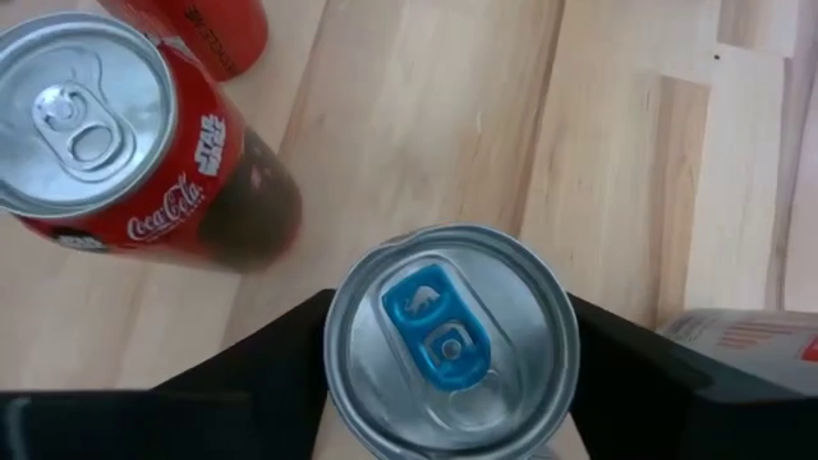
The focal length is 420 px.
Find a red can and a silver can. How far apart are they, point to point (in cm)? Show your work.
Red can: at (143, 176), depth: about 10.3 cm
Silver can: at (453, 336), depth: about 8.4 cm
Gap in the image plane: about 8.3 cm
Depth gap = 10.3 - 8.4 = 1.9 cm
Distance = sqrt(gap in the image plane^2 + depth gap^2) = sqrt(8.3^2 + 1.9^2) = 8.5 cm
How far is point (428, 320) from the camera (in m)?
0.083
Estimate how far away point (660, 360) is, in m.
0.066
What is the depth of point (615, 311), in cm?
21.8
